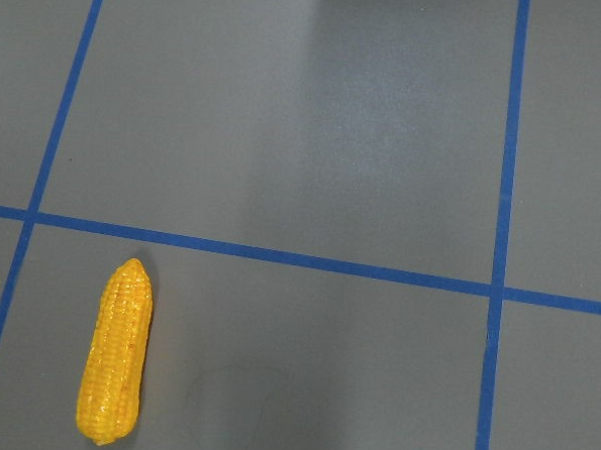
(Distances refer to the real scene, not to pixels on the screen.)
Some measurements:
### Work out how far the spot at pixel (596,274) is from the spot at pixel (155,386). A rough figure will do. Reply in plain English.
Straight-line distance, the spot at pixel (596,274) to the spot at pixel (155,386): 37 cm.

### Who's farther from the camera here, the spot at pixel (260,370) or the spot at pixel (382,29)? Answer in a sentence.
Of the spot at pixel (260,370) and the spot at pixel (382,29), the camera is farther from the spot at pixel (382,29).

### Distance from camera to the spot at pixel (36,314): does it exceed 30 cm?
Yes

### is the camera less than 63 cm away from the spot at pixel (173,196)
Yes

